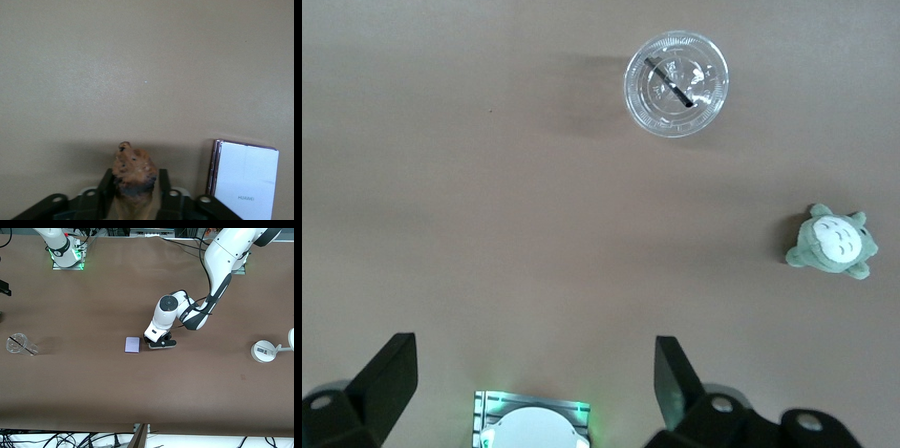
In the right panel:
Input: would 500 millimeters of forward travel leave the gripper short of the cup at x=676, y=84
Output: no
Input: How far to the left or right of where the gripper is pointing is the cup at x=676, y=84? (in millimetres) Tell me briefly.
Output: Just about 118 millimeters to the right.
